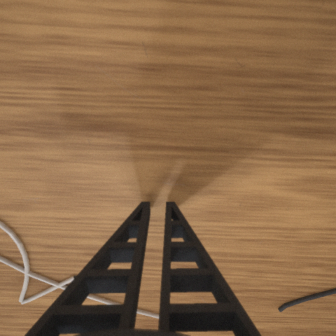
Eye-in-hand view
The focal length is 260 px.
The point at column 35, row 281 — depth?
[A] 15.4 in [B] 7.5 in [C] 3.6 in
[B]
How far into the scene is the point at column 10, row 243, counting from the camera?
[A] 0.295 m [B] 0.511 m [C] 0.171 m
[C]
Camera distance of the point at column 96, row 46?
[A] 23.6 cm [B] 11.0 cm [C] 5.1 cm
[B]
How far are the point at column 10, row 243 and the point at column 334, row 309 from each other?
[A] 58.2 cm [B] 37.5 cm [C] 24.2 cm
[C]
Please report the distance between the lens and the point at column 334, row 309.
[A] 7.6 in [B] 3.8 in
[A]
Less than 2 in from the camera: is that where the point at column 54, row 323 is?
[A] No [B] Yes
[A]
